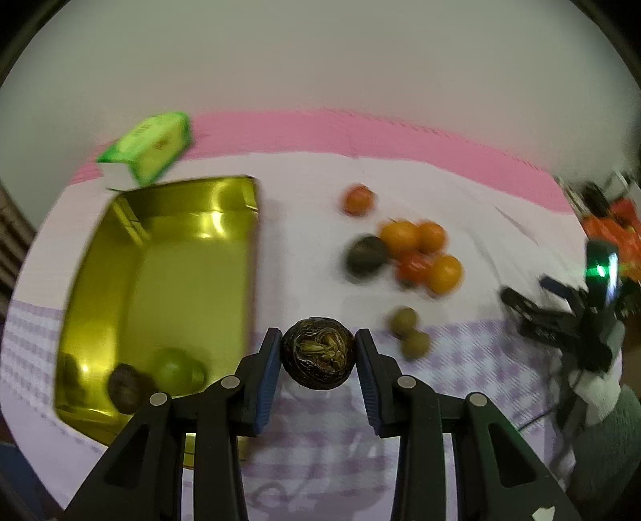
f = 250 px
Prompt: If the gripper always grabs whichever remaining object is closest to the camera, would it grab the green fruit at (404, 319) earlier than the dark fruit at (319, 348)?
[A] yes
[B] no
Response: B

Prompt: Does the right side of the frame lie nearer to the gold tray at (165, 275) than the left side does?
[A] no
[B] yes
Response: A

